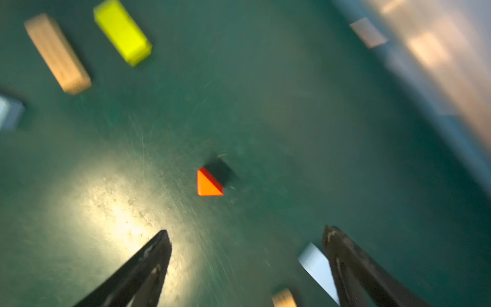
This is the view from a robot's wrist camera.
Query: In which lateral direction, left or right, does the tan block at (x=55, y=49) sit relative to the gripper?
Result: Left.
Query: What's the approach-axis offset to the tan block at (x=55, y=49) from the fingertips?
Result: Roughly 16.8 cm.
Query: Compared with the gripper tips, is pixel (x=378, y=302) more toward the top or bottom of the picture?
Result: Bottom.
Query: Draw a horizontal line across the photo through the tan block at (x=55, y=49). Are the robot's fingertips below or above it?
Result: Below.
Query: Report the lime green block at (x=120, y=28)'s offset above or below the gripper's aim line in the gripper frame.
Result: Up by 11.6 cm.
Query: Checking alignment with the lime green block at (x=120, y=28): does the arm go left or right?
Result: Left.
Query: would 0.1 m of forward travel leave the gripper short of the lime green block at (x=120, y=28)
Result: Yep.
